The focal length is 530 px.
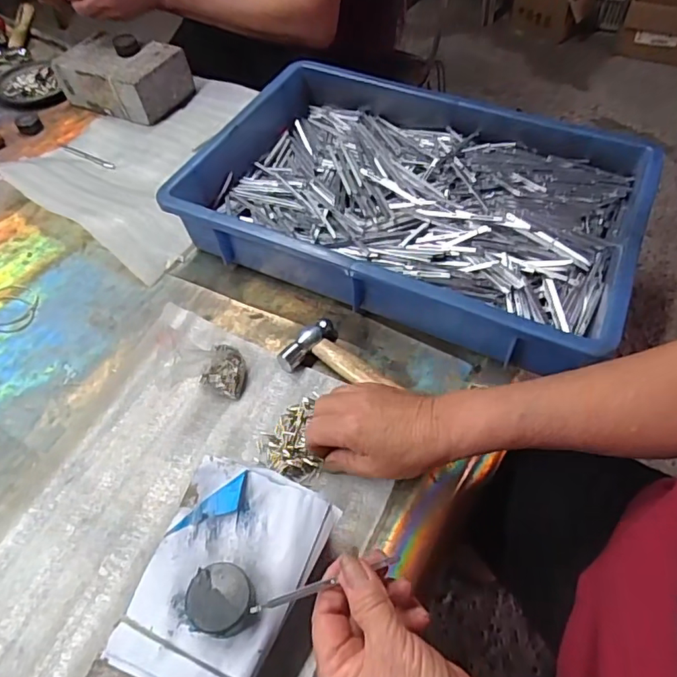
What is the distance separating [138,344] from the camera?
49.6 centimetres

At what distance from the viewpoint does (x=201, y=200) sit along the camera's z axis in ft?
1.81

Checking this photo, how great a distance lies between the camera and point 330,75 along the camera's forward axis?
62.5cm

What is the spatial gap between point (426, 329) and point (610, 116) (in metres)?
1.28

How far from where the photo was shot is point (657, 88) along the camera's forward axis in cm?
146.6

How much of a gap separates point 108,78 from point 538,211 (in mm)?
549

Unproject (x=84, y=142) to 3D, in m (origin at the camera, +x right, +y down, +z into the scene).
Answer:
(-0.322, -0.248, 0.669)

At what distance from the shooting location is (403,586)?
0.32 meters

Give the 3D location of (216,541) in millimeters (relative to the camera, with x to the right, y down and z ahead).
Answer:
(-80, 135, 352)

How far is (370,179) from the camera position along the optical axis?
558mm

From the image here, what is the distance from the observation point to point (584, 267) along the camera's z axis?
46.7 cm

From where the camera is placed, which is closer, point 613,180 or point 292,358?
point 292,358

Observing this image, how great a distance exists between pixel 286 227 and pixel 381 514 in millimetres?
292

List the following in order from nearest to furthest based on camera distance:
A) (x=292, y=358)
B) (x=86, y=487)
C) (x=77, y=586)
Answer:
(x=77, y=586)
(x=86, y=487)
(x=292, y=358)

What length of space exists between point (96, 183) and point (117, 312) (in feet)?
0.61

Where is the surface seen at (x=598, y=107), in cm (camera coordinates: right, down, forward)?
(71.5, -63.5, 142.2)

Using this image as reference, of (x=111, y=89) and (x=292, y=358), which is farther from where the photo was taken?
(x=111, y=89)

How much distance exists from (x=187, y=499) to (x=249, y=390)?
124mm

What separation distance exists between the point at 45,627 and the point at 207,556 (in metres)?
0.12

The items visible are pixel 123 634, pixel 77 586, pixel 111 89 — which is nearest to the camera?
pixel 123 634

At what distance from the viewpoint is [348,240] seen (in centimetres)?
50.7

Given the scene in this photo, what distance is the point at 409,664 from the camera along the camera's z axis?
0.869 ft

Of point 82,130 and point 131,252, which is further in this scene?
point 82,130
